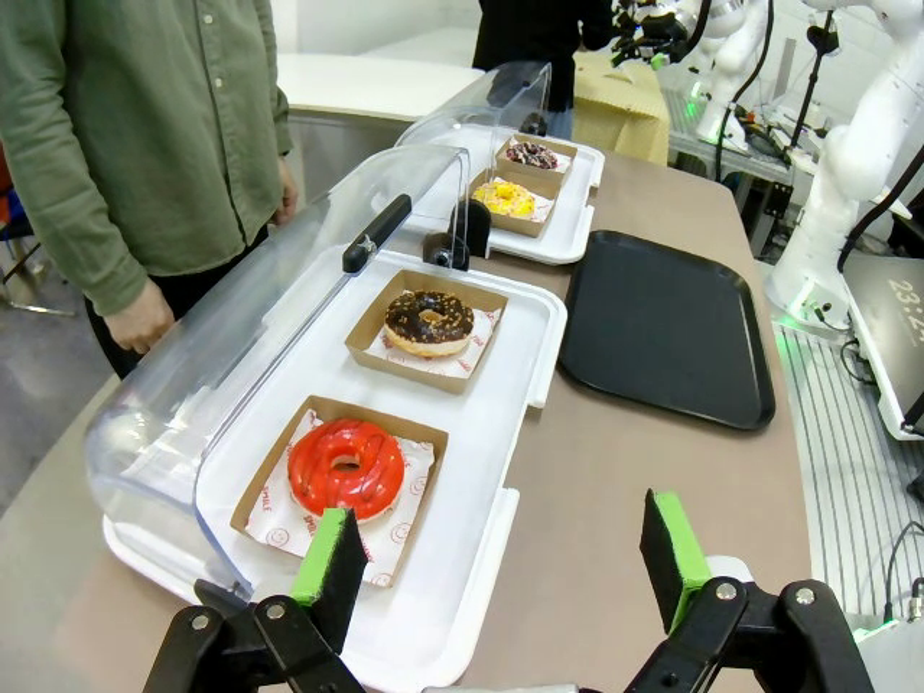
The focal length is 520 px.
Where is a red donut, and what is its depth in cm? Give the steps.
Position in the image: (348, 462)
Edge pixels: (288, 461), (403, 476)
Size in pixels = sqrt((403 - 288)^2 + (476 - 461)^2) = 116 px
Physical size ≈ 9.6 cm
Depth = focal length * physical size / size in pixels = 520 * 9.6 / 116 = 43.0 cm
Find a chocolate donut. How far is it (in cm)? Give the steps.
Position in the image: (428, 324)
Edge pixels: (386, 323), (472, 323)
Size in pixels = 472 - 386 = 86 px
Physical size ≈ 9.4 cm
Depth = focal length * physical size / size in pixels = 520 * 9.4 / 86 = 56.8 cm
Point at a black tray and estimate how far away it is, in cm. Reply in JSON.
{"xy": [661, 332], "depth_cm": 66.1}
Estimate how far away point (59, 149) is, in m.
0.388
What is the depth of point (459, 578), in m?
0.379
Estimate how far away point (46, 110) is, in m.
0.364
